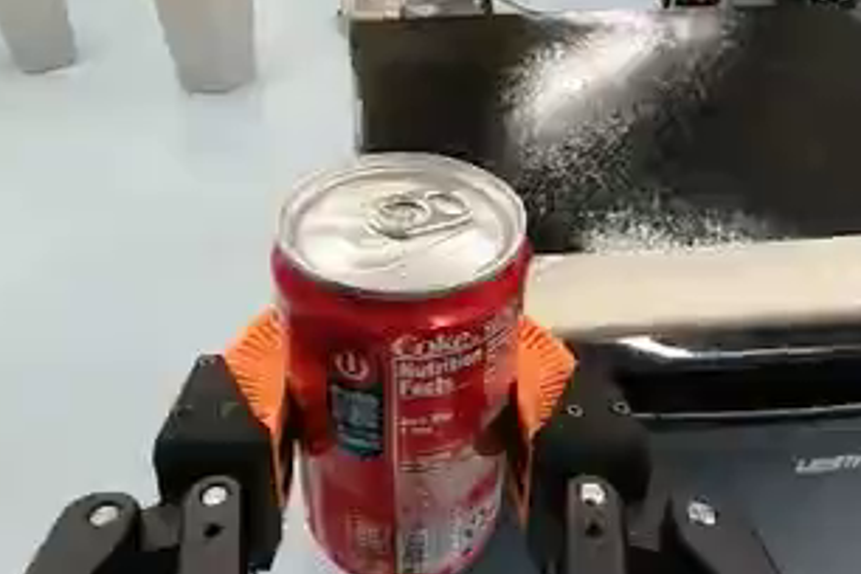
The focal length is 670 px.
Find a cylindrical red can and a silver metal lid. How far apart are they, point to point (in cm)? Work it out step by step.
Cylindrical red can: at (378, 460), depth ≈ 16.0 cm
Silver metal lid: at (412, 226), depth ≈ 15.7 cm
Difference in the image plane ≈ 5.6 cm
Depth difference = 16.0 - 15.7 = 0.3 cm
Total distance = sqrt(difference in the image plane^2 + depth difference^2) = sqrt(5.6^2 + 0.3^2) = 5.6 cm
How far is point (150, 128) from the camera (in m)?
2.01
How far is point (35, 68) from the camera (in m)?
2.29
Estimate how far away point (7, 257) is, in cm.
154.4
